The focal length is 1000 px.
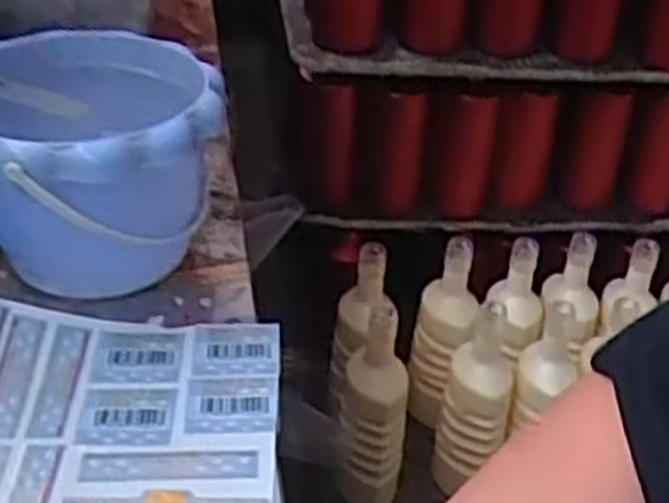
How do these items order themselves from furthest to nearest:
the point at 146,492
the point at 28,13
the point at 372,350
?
1. the point at 372,350
2. the point at 28,13
3. the point at 146,492

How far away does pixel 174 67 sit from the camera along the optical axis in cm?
61.0

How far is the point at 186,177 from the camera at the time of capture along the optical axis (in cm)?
56.0

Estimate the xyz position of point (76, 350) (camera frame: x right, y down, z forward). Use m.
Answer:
(-0.140, 0.055, 0.556)

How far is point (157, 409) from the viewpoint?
1.704 ft

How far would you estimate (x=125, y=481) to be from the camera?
47.7 centimetres

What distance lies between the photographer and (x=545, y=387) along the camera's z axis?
1.139 metres

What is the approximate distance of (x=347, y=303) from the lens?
1240 millimetres

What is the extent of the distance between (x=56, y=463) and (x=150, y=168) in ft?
0.504

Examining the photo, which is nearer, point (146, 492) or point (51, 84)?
point (146, 492)

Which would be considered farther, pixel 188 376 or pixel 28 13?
pixel 28 13

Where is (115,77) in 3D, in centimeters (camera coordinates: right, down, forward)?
(-13.2, -10.4, 62.8)

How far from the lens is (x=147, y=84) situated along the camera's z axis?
2.039 ft

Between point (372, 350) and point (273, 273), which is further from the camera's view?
point (273, 273)

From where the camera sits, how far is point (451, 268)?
4.036ft

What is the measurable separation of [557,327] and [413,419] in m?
0.311

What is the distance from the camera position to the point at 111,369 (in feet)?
1.784

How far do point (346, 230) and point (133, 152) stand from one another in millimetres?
814

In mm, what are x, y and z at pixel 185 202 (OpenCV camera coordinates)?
(-83, -27, 573)

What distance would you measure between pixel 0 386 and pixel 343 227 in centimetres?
83.3

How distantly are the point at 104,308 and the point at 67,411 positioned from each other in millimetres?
89

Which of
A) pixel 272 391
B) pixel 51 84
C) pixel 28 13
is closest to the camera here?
pixel 272 391

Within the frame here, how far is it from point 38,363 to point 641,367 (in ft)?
1.093
